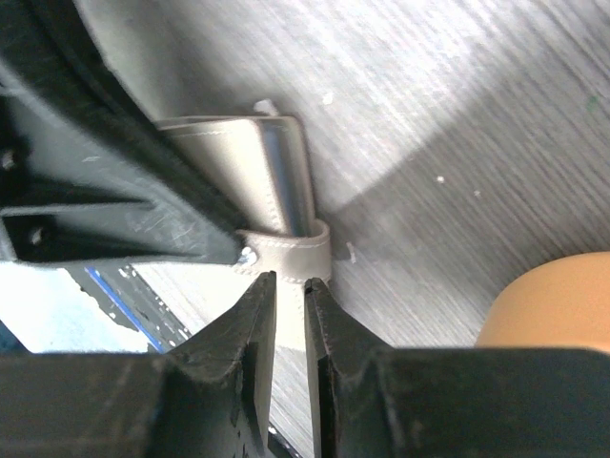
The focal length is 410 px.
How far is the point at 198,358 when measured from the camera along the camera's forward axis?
0.075 meters

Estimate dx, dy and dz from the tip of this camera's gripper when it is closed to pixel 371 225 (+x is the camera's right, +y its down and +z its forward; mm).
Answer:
(31, -21, 6)

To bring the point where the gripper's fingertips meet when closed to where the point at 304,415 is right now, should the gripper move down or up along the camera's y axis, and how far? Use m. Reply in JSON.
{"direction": "down", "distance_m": 0.101}

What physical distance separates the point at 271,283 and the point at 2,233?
0.299ft

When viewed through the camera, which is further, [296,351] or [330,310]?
[296,351]

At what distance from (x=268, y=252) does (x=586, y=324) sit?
0.100 meters

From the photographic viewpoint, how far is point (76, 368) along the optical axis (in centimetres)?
3.3

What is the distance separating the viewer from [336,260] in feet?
0.572

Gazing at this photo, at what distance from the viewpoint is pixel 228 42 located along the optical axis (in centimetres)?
14.7

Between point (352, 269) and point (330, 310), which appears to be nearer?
point (330, 310)

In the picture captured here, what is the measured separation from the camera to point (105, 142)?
125 mm

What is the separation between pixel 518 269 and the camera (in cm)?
13.1

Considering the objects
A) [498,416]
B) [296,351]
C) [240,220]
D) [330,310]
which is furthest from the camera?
[296,351]

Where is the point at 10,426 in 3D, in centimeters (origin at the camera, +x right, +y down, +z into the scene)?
(-2.2, 1.5, 3.0)

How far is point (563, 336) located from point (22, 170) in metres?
0.163

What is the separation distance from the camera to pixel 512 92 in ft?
0.350

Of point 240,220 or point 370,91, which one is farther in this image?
point 240,220

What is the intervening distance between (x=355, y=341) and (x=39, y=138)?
0.118m

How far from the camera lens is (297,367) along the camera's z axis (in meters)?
0.238

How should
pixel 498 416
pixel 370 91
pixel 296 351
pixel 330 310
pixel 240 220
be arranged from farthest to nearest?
pixel 296 351
pixel 240 220
pixel 370 91
pixel 330 310
pixel 498 416

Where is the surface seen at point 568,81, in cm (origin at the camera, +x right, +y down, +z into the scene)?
(6.3, -3.5, 9.9)

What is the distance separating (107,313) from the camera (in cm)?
36.1

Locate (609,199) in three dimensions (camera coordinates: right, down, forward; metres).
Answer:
(0.079, -0.008, 0.107)

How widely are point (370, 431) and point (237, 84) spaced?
5.50 inches

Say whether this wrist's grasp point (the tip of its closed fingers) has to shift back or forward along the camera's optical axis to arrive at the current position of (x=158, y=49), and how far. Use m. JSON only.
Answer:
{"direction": "forward", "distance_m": 0.018}

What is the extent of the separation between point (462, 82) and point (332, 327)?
0.074 meters

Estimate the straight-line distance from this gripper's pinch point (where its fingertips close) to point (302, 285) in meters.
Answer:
0.013
